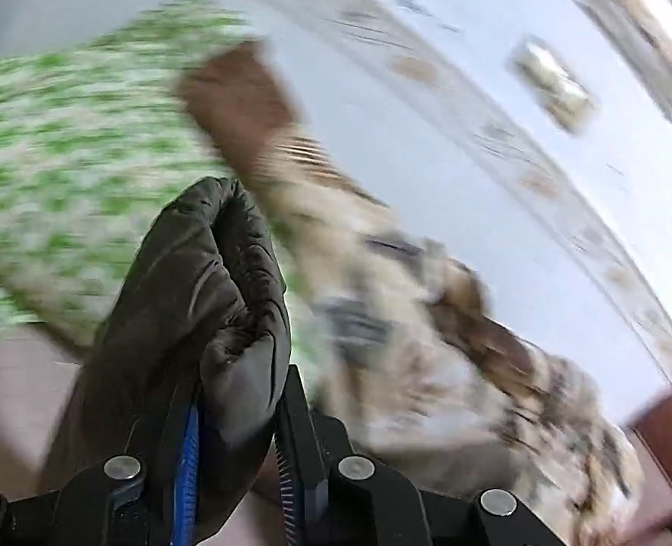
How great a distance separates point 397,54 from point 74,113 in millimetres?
493

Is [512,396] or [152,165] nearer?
[152,165]

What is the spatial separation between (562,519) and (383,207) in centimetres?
63.0

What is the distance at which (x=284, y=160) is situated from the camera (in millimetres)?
495

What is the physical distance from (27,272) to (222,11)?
454 mm

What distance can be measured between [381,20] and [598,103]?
0.431 m

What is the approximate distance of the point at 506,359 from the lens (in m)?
0.690

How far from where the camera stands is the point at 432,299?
68.7 cm

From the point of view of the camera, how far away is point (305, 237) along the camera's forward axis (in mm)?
468

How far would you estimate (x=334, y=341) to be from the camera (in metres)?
0.468

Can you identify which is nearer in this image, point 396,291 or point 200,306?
point 200,306

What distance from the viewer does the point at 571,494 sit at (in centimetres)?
71.0

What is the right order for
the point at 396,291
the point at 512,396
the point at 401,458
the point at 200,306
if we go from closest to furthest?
the point at 200,306 → the point at 401,458 → the point at 396,291 → the point at 512,396

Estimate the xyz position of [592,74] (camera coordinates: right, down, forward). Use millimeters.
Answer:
(488, -345, 706)

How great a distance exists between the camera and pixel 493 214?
0.778 meters

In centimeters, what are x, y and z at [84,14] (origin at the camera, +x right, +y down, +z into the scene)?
(-39.3, -42.8, 59.6)

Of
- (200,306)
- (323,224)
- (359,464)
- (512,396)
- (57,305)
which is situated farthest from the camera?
(512,396)

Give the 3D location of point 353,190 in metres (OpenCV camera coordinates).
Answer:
(0.026, -0.114, 0.645)

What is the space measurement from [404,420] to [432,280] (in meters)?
0.244

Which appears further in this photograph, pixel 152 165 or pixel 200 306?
pixel 152 165

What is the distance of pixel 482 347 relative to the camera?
0.679m

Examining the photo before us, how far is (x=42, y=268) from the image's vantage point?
0.367 m

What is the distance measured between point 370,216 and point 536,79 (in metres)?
0.402
